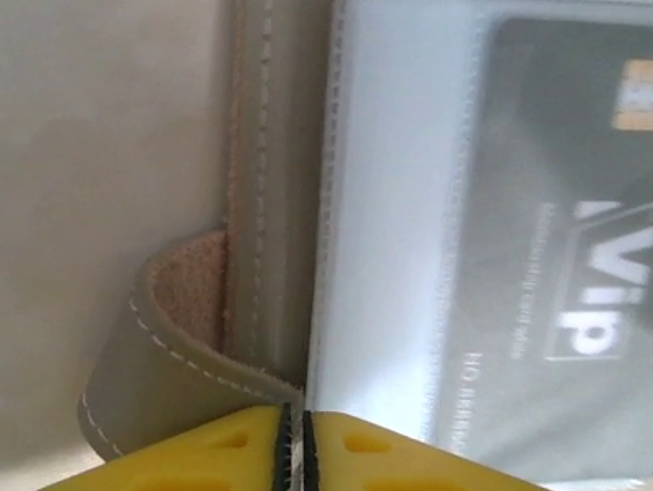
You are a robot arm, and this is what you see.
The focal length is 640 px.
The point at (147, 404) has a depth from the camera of 8.4 centimeters.
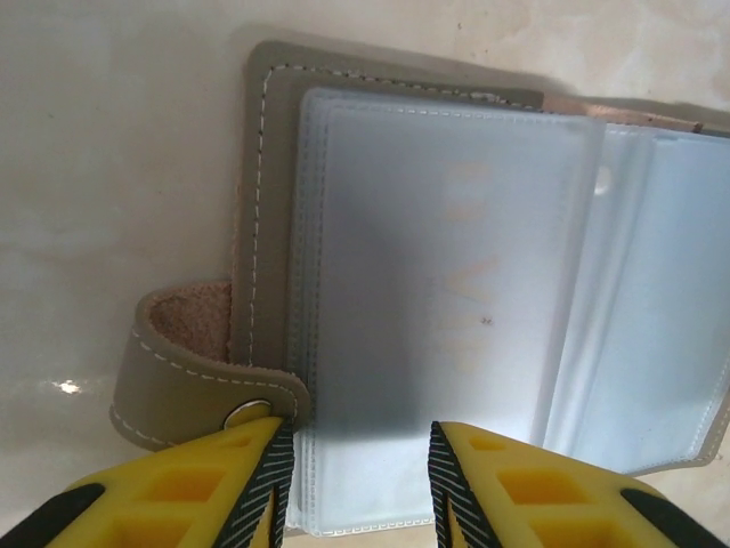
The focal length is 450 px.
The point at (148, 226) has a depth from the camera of 7.7 centimeters.
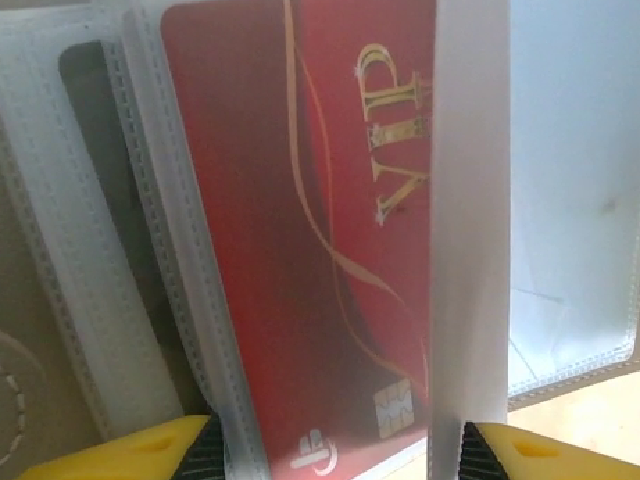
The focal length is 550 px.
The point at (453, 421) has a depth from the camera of 10.7 centimeters.
